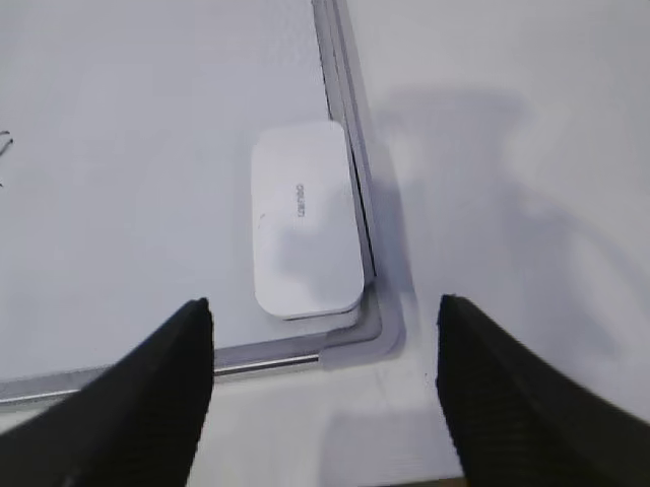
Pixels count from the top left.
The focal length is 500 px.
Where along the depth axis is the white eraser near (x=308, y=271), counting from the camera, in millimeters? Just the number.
261
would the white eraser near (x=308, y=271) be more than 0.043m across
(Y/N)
Y
